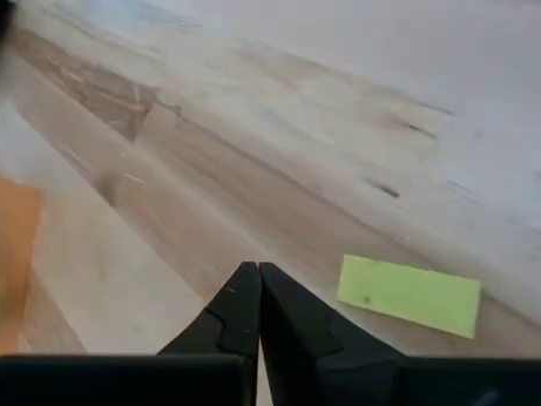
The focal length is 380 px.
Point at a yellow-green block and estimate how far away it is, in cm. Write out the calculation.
Location: (431, 298)
Endpoints: (405, 318), (414, 269)
Size in the image = sqrt((414 - 405)**2 + (318 - 269)**2) = 50 px
Real size ~ 1.8 cm
Depth = focal length * real size / size in the image = 380 * 1.8 / 50 = 13.7 cm
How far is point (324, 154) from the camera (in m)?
0.177
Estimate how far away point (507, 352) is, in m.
0.128
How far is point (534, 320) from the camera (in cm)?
12.5
